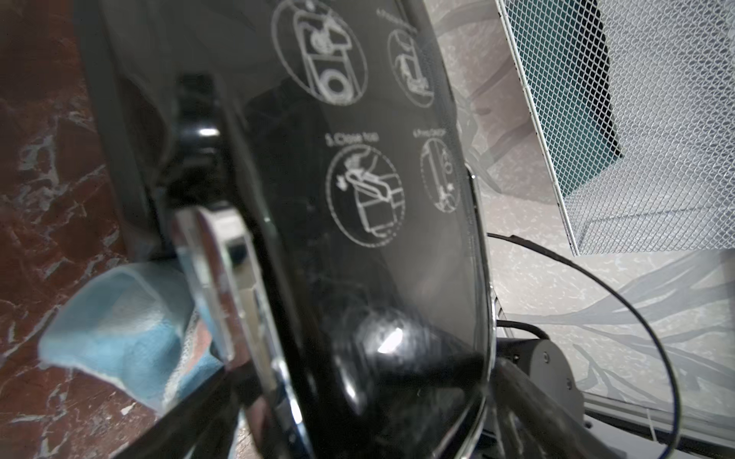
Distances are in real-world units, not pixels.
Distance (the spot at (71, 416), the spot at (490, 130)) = 58.1 centimetres
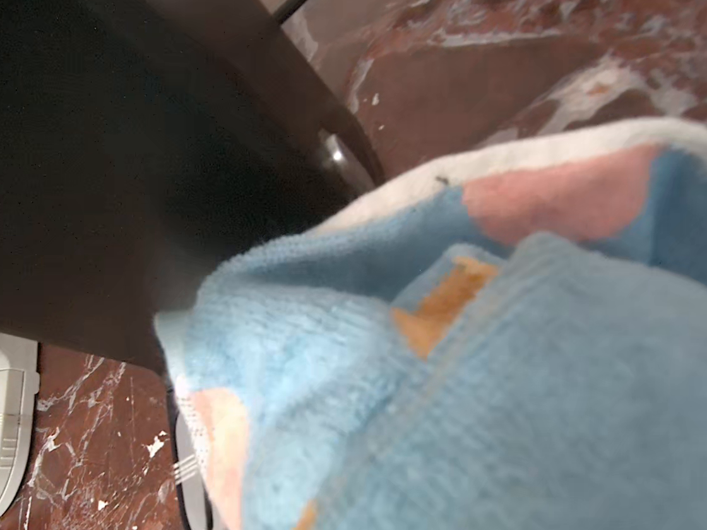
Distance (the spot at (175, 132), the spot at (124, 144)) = 1.1 centimetres
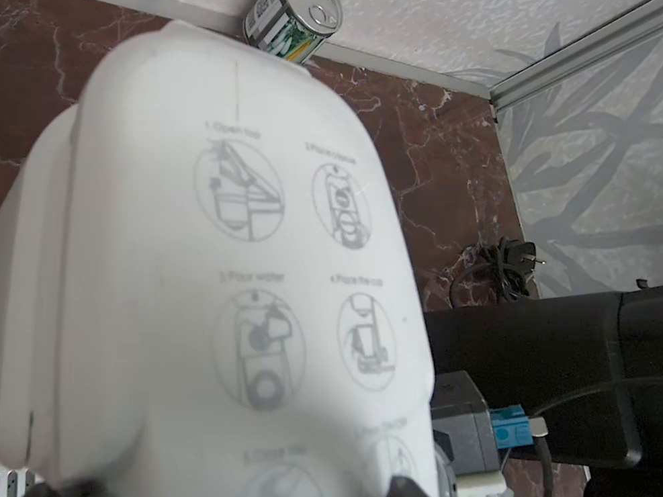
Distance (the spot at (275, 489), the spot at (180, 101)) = 7.7 centimetres
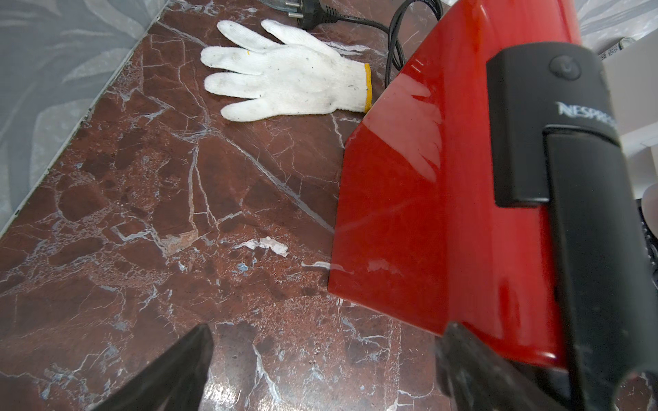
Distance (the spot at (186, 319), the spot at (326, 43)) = 35.6 centimetres
